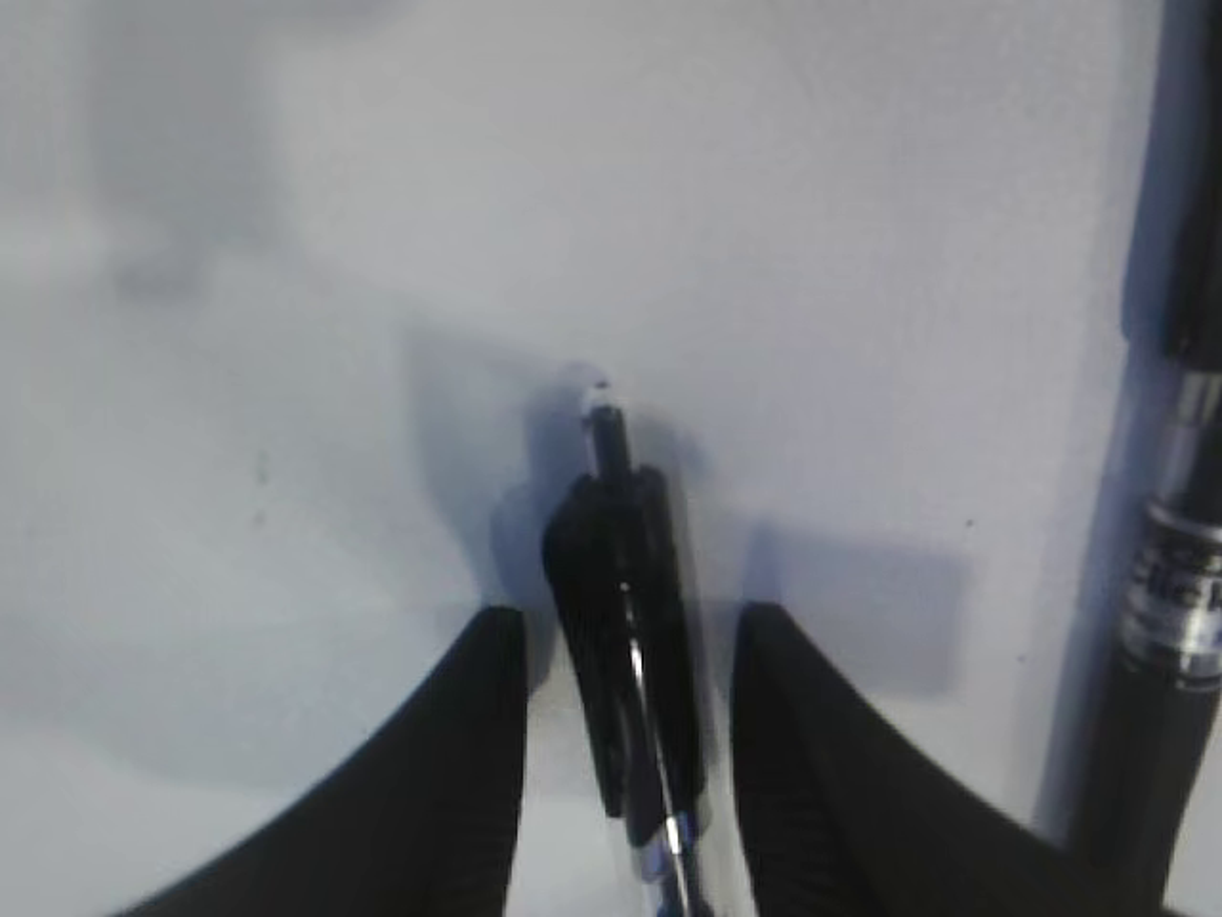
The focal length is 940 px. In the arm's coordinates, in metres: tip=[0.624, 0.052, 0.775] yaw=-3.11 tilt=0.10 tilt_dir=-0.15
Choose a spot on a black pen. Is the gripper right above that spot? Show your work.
Black pen: at (1165, 677)
Spot straight below the gripper: (630, 673)
Offset right in the image ≈ 0.061 m
Offset up in the image ≈ 0.008 m
Image right, in the arm's axes = (cos(yaw), sin(yaw)) = (cos(-3.11), sin(-3.11)) = (-1.000, -0.032)
Image up, in the arm's axes = (-sin(yaw), cos(yaw)) = (0.032, -1.000)
Move = offset right × image right + offset up × image up = 0.061 × (-1.000, -0.032) + 0.008 × (0.032, -1.000) = (-0.061, -0.010) m
New position = tip + move = (0.624, 0.052) + (-0.061, -0.010) = (0.563, 0.042) m
Length of the move = √((-0.061)² + (-0.010)²) = 0.062 m
Lined up (within 0.02 m)? 0.062 ≥ 0.02, so no
